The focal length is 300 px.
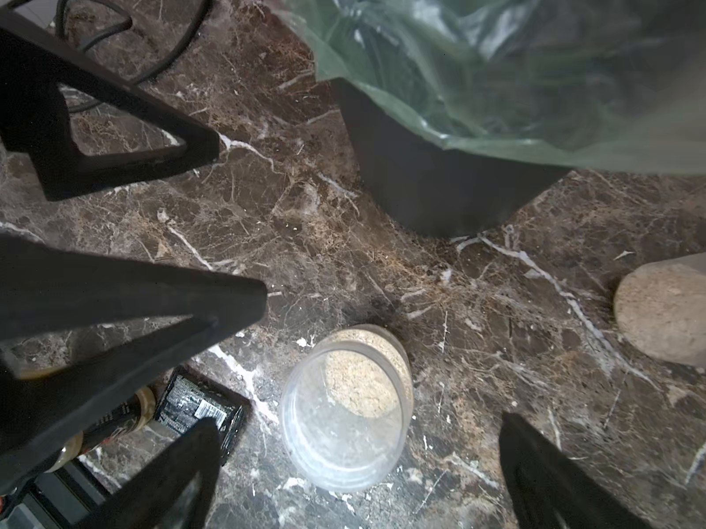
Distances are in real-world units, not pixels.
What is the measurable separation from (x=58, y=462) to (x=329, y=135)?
33.4 cm

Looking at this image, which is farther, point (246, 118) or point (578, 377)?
point (246, 118)

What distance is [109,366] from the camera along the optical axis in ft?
0.264

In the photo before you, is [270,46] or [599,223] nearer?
[599,223]

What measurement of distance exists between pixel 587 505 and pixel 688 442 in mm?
289

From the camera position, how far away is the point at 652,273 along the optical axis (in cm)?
23.4

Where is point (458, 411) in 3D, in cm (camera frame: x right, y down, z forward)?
(9.2, 11.9, 25.6)

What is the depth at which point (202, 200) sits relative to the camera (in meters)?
0.321

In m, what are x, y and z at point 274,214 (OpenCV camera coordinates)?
(-0.081, -0.048, 0.307)

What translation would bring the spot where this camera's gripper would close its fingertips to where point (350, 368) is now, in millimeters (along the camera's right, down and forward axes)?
(-4, -1, 54)

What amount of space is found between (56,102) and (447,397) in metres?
0.298

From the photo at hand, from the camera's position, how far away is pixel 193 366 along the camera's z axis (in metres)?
0.298

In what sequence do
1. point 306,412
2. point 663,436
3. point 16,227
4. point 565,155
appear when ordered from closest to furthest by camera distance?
point 565,155 < point 306,412 < point 663,436 < point 16,227

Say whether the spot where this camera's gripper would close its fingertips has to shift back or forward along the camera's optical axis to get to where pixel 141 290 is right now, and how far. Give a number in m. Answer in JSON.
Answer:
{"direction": "back", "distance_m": 0.029}

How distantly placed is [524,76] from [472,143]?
23 millimetres

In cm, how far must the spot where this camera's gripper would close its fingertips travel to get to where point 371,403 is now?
5.4

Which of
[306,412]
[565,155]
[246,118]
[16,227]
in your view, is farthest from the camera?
[16,227]

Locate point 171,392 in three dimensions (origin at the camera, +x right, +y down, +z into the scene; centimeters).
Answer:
(-17.0, 11.2, 28.1)

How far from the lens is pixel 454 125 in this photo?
80 millimetres

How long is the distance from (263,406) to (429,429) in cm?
15.3

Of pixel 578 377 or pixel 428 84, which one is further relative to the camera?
pixel 578 377

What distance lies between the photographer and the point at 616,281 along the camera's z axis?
0.252 m

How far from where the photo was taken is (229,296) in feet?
0.274

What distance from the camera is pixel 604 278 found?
25.4cm

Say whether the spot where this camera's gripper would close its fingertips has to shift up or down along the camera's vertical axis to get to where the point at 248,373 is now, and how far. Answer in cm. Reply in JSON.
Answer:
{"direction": "down", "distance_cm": 4.8}

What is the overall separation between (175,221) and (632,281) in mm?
431

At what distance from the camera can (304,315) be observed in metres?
0.288
